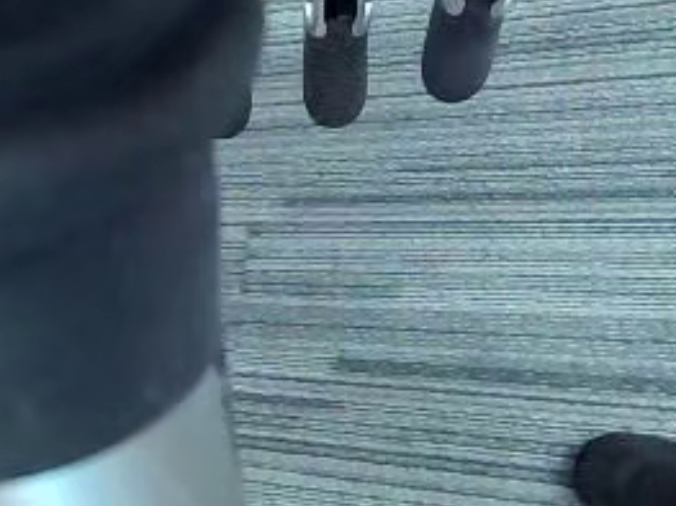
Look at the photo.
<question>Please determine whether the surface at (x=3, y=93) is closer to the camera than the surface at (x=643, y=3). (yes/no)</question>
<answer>Yes.</answer>
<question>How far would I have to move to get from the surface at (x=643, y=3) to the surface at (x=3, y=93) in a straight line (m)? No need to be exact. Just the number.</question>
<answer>0.66</answer>
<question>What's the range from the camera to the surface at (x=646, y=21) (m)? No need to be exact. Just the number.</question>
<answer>0.63</answer>
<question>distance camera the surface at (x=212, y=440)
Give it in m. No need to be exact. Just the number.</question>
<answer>0.07</answer>
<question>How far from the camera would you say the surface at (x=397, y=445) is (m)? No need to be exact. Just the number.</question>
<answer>0.60</answer>
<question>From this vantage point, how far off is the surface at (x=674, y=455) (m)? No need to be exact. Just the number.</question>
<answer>0.54</answer>
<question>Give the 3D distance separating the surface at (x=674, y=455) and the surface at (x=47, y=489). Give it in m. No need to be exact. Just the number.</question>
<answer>0.54</answer>
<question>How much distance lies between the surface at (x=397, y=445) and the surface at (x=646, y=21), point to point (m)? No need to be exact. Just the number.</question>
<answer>0.37</answer>
